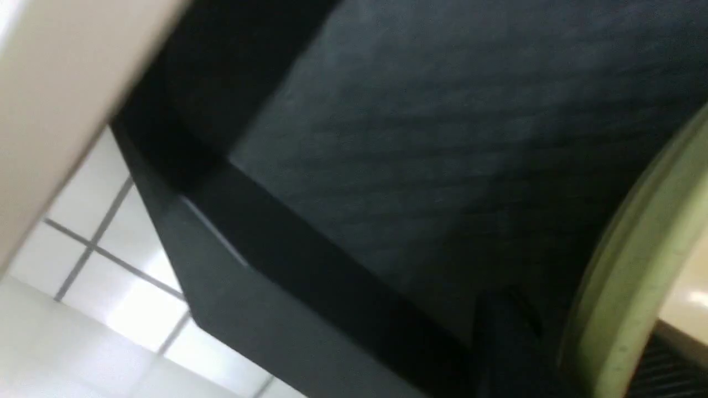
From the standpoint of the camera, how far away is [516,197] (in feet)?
0.549

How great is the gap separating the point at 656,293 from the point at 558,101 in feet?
0.305

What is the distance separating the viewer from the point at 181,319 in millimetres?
179

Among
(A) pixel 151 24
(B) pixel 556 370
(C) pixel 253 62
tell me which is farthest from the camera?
(C) pixel 253 62

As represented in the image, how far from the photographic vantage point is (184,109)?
150 millimetres

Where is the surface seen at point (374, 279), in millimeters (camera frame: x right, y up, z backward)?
(6, -26, -170)

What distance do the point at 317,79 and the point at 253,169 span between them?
0.035 m

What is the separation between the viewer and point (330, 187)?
0.537 ft

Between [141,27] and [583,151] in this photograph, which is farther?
[583,151]

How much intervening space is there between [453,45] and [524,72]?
0.080ft

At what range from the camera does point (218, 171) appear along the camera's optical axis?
15.1 centimetres

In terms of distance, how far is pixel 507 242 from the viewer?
6.77 inches

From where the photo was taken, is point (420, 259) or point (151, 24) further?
point (420, 259)

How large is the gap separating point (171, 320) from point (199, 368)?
0.071 ft

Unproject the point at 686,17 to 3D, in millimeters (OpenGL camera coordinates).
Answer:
(100, 57, -151)

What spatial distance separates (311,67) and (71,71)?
0.092 m

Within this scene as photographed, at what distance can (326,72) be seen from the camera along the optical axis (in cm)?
15.2

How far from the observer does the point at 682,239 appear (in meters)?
0.078

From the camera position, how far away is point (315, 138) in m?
0.158

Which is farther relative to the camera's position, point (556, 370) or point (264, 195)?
point (264, 195)

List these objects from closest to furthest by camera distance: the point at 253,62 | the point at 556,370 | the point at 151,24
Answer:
the point at 151,24 < the point at 556,370 < the point at 253,62

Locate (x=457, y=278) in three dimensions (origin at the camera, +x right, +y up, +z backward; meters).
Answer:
(0.035, -0.026, -0.175)

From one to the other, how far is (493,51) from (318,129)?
5.9cm
